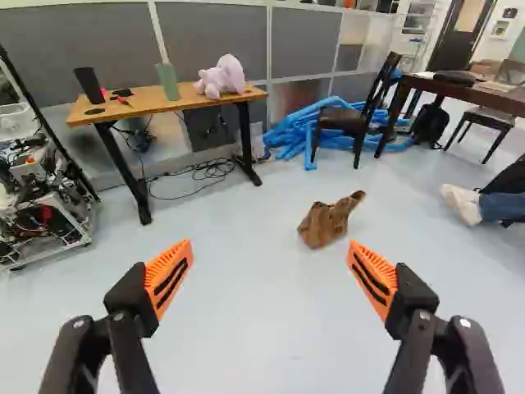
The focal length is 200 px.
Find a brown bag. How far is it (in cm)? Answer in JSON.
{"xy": [325, 223], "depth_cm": 112.1}
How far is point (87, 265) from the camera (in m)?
1.101
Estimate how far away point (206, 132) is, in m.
1.815
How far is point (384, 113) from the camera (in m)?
2.290
